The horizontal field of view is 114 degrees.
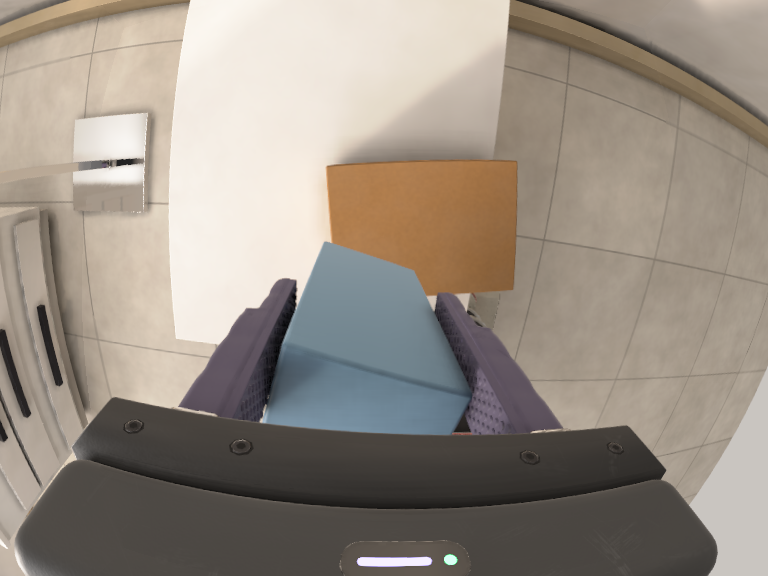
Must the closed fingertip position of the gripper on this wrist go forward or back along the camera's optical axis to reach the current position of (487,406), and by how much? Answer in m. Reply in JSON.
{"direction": "back", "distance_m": 0.089}

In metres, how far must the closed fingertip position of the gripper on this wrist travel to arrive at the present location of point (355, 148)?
0.366

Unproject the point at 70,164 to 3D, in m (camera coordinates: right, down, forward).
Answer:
(-0.991, -0.391, 0.889)

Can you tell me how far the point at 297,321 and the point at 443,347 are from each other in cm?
6.4

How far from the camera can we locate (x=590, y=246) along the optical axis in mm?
1361

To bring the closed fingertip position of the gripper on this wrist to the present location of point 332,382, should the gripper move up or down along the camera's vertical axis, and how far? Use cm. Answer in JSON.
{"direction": "down", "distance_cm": 2.2}

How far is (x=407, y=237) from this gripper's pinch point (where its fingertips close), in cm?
23.9

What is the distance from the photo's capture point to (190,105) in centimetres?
46.9

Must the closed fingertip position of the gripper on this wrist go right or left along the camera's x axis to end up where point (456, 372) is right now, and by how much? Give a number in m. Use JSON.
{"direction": "right", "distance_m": 0.038}

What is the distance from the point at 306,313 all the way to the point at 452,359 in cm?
6.2

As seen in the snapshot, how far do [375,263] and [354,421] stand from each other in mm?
143

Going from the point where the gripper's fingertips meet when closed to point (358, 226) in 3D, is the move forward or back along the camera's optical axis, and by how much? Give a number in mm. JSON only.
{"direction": "forward", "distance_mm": 219}

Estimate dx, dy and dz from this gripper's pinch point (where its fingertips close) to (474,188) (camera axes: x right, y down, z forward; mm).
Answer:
(113, -123, 213)

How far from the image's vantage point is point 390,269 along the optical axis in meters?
0.258

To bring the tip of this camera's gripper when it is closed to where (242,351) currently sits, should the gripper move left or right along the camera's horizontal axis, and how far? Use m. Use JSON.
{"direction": "left", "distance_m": 0.037}

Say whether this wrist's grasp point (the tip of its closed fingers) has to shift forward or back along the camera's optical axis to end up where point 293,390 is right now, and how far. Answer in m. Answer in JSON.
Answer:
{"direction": "back", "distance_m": 0.081}

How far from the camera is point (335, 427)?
0.133 m

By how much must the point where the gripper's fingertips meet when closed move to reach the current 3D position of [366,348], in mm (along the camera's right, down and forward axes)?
(3, 12, -70)

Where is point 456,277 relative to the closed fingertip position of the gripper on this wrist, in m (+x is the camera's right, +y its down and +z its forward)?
(0.096, -0.023, 0.246)

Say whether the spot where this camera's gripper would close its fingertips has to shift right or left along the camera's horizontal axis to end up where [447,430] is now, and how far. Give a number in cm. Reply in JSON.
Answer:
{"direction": "right", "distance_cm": 3.4}
